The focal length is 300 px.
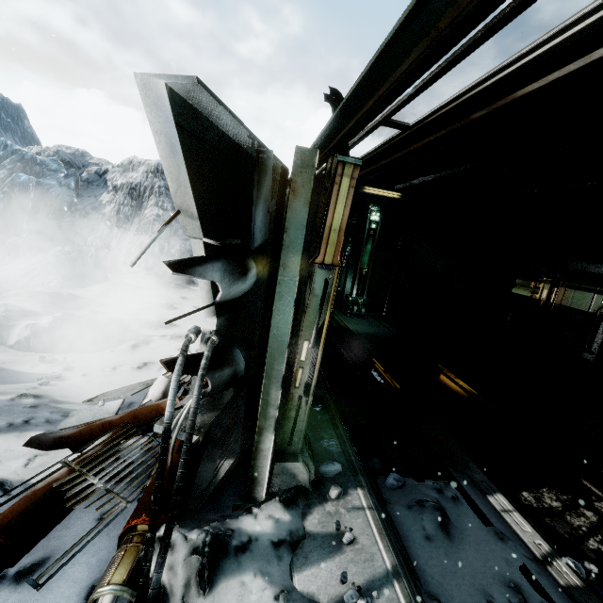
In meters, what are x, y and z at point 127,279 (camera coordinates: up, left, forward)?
(0.72, 5.69, 9.87)

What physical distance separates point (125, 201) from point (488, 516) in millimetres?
15586

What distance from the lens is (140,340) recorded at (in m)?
5.62

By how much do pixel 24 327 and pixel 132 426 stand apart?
3630mm

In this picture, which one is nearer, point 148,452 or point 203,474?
point 203,474

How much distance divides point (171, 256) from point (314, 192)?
647cm

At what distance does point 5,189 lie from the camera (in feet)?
38.3

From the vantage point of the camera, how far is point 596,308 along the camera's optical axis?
23.9ft

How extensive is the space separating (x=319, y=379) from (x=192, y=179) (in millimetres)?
3843

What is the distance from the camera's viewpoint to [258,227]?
83.3 inches

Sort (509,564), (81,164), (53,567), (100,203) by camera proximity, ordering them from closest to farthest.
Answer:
1. (53,567)
2. (509,564)
3. (100,203)
4. (81,164)

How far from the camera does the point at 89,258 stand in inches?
457

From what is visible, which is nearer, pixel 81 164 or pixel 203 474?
pixel 203 474

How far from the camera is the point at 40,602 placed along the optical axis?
1.82 meters

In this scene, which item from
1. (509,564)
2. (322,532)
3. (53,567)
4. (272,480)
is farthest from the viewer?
(509,564)

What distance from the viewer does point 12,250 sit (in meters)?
10.6

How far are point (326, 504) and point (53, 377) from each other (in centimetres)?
410

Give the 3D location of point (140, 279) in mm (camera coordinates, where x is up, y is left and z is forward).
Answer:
(740, 5366, 10070)

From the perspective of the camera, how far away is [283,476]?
252 cm

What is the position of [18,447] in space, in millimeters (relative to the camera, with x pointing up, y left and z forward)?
(-1367, 2659, 2832)

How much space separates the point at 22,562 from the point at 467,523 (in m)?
3.76

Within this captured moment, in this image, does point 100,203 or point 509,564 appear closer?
point 509,564

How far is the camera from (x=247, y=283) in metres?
2.14
